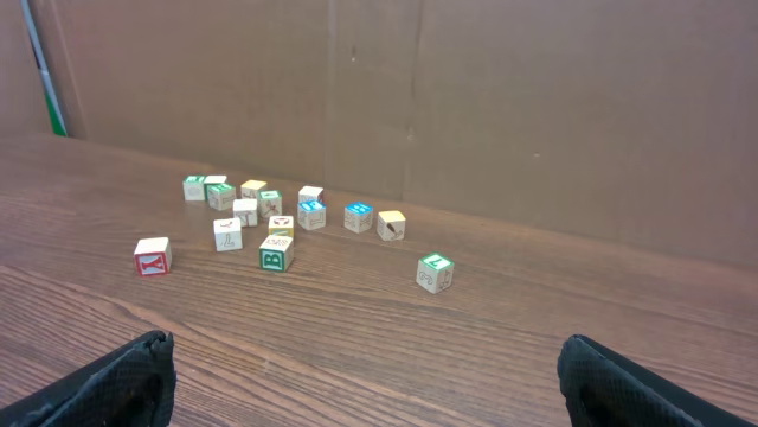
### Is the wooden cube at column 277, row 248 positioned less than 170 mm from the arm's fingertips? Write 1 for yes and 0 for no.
0

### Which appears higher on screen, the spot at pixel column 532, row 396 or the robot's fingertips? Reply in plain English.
In the image, the robot's fingertips appear higher than the spot at pixel column 532, row 396.

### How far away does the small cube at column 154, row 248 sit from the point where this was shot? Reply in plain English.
From the look of it, the small cube at column 154, row 248 is 416 mm from the camera.

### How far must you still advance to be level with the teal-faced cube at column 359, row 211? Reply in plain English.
For the fingertips to be even with the teal-faced cube at column 359, row 211, the arm must advance 414 mm.

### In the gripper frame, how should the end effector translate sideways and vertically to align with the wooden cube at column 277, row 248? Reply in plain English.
In the gripper frame, pointing the fingers straight at the wooden cube at column 277, row 248 calls for a shift of 113 mm to the left and 146 mm down.

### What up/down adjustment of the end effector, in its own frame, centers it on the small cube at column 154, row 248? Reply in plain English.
The up/down move of the end effector in its own frame that lines it up with the small cube at column 154, row 248 is 138 mm down.

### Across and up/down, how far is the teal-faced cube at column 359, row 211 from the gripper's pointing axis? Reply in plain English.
The sideways and vertical offset from the gripper's axis to the teal-faced cube at column 359, row 211 is 25 mm to the left and 150 mm down.

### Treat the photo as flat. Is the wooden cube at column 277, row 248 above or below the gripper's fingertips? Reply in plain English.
In the photo, the wooden cube at column 277, row 248 is above the gripper's fingertips.

